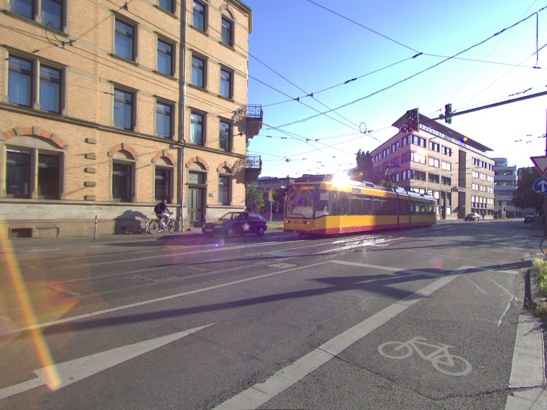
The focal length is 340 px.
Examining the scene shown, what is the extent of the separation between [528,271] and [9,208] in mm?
17364

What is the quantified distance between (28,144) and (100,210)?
3.93 m

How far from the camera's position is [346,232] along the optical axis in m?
20.4

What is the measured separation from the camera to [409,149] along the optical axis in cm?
6888

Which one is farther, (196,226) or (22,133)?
(196,226)

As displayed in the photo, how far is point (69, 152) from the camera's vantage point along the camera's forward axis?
15.0m

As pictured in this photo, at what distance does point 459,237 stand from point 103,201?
18.0 m

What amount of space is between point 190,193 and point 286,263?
13305 mm

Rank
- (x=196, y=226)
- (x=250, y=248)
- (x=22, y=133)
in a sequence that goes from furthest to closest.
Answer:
(x=196, y=226), (x=22, y=133), (x=250, y=248)

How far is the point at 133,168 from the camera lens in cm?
1756

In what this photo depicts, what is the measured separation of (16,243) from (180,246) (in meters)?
5.88

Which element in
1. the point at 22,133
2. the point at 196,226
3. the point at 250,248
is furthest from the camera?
the point at 196,226

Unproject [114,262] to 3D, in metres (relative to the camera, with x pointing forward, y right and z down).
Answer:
(8.55, -4.01, 1.40)

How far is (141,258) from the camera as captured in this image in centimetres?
920

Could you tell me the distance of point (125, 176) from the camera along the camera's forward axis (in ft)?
58.3

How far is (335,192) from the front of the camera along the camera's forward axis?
18.5 meters

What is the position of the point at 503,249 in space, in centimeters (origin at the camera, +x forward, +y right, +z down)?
(1293, 899, 168)

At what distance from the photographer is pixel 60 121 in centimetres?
1475

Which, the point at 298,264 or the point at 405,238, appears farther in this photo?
the point at 405,238

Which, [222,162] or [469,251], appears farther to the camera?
[222,162]

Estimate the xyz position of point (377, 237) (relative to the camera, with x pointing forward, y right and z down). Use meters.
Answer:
(17.39, 5.45, 1.61)

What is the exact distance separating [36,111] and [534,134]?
2802cm

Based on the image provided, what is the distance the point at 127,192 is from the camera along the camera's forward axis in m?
17.6
